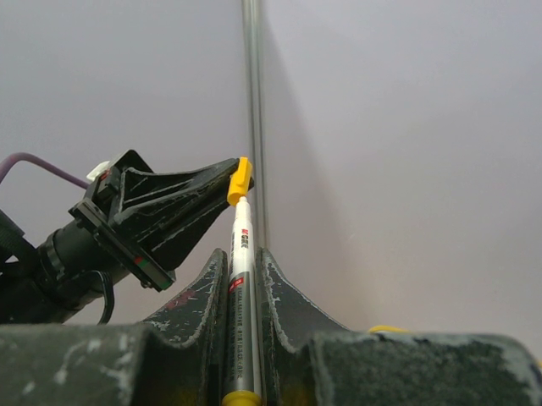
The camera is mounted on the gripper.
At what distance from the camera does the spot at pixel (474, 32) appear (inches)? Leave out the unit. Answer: 26.0
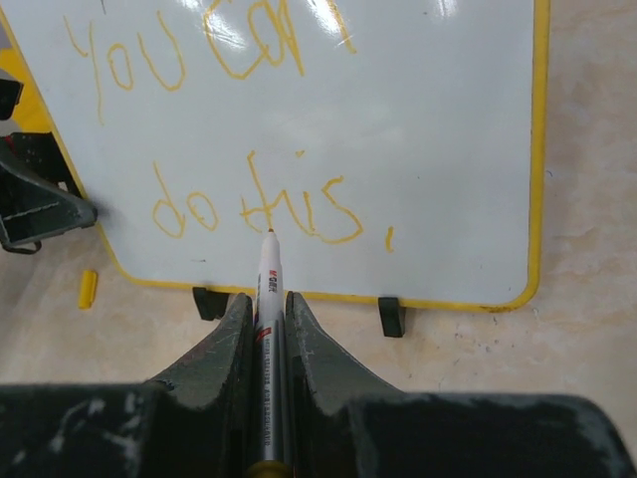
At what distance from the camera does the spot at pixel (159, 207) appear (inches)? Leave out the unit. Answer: 13.2
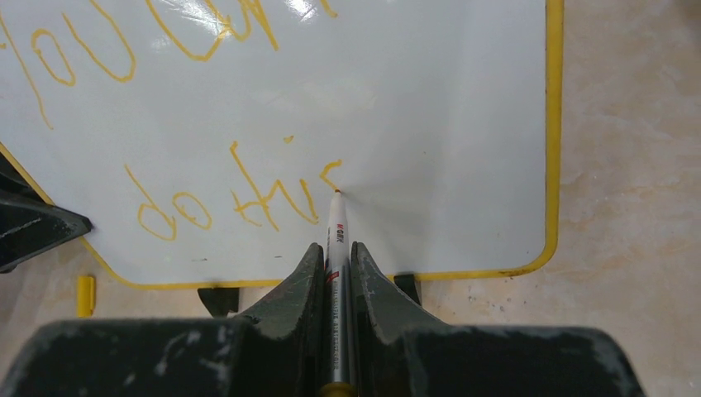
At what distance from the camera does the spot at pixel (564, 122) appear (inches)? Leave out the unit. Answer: 10.6
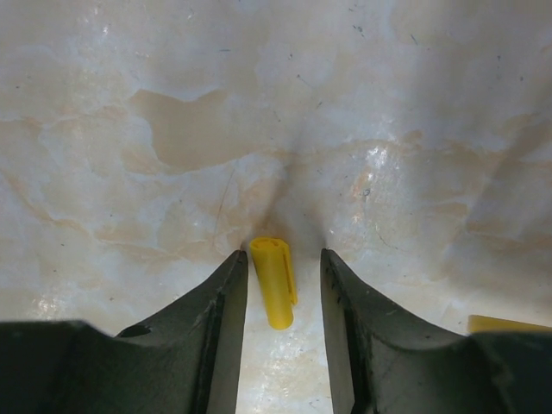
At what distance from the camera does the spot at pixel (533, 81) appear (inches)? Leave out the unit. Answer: 4.9
